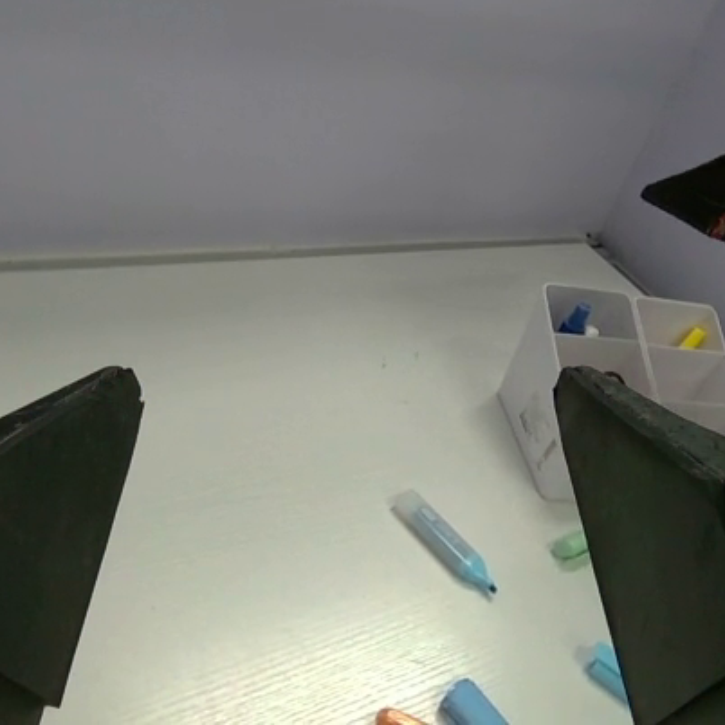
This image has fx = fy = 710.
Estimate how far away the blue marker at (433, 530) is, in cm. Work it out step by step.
Actual size ~ 10.3 cm
Endpoints: (399, 496), (495, 592)
Size in the image = sqrt((495 - 399)**2 + (592 - 496)**2) = 136 px
Depth = focal length * actual size / size in the image = 710 * 10.3 / 136 = 53.8 cm
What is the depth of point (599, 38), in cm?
86.8
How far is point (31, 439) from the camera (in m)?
0.106
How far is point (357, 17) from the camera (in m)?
0.719
